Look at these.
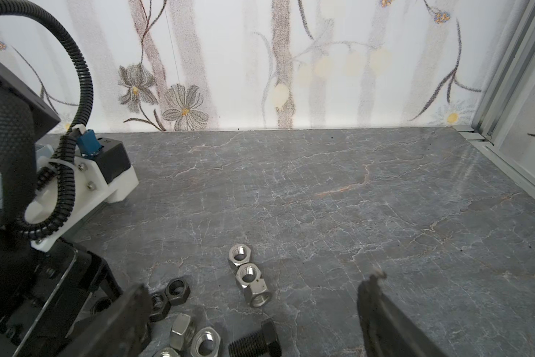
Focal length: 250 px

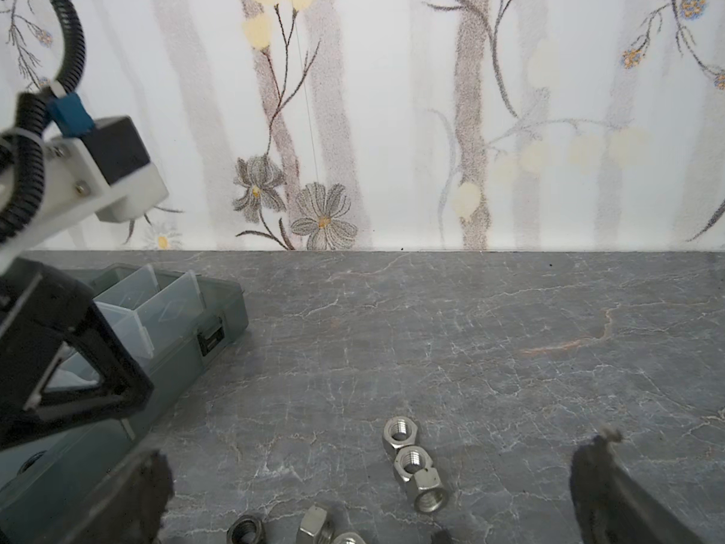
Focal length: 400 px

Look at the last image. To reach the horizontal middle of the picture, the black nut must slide right.
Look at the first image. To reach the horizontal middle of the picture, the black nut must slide right.
